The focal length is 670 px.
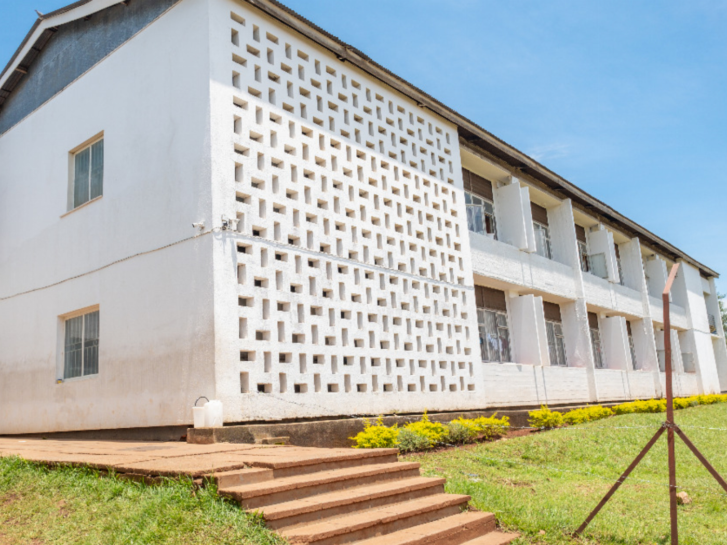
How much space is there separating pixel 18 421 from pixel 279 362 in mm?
5584

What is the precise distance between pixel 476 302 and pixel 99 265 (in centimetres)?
794

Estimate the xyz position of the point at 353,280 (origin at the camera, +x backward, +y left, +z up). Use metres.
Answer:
(-10.36, 0.15, -0.11)

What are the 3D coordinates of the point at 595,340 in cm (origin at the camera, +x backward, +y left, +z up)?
(-2046, -687, -201)

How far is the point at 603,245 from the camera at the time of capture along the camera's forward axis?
20939mm

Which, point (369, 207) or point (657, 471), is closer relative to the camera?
point (657, 471)

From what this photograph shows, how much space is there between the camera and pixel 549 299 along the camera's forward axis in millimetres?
18075

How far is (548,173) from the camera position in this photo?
17388 millimetres

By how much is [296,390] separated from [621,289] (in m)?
15.1

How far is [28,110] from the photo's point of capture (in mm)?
13074

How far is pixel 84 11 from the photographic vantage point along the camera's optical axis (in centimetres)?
1153

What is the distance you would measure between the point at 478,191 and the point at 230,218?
889 cm

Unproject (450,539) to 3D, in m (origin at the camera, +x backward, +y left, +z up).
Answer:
(-5.14, -0.66, -2.02)

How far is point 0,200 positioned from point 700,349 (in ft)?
78.2

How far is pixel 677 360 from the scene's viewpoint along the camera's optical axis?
2402 centimetres

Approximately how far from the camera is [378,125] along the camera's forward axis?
38.9 ft

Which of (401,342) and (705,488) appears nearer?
(705,488)

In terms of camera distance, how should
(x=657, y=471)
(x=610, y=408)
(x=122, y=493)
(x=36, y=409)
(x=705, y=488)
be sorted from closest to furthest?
(x=122, y=493), (x=705, y=488), (x=657, y=471), (x=36, y=409), (x=610, y=408)

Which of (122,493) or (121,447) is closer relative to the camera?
(122,493)

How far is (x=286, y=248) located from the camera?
932cm

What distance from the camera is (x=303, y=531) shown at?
4456 millimetres

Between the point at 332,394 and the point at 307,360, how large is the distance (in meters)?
0.67

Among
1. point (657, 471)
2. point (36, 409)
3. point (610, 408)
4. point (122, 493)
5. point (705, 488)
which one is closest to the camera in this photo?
point (122, 493)
